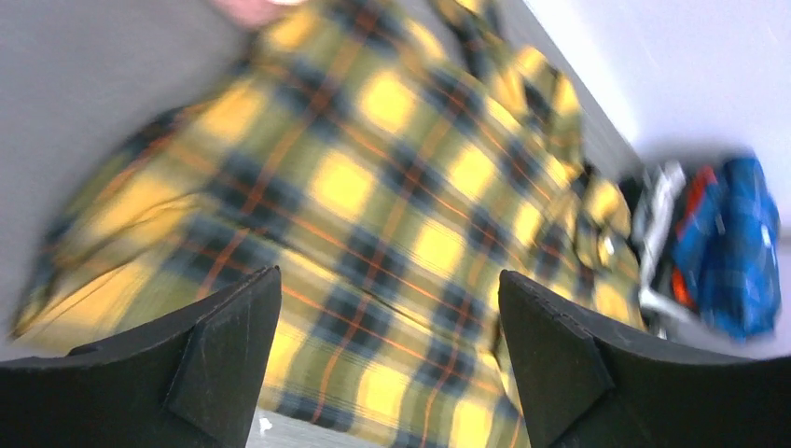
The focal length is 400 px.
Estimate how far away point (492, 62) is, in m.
0.47
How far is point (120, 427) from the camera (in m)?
0.06
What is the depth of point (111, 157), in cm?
27.5
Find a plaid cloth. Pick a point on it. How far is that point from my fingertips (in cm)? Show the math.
Where the fingertips would meet: at (388, 275), depth ≈ 14.9 cm
Plaid cloth: at (374, 170), depth ≈ 39.5 cm
Ahead = object depth - fingertip depth = 39.5 - 14.9 = 24.6 cm
Right of the fingertips ≈ -1.8 cm
Down from the fingertips ≈ -7.3 cm
Total distance = √(ahead² + right² + down²) = √(24.6² + (-1.8)² + (-7.3)²) = 25.7 cm
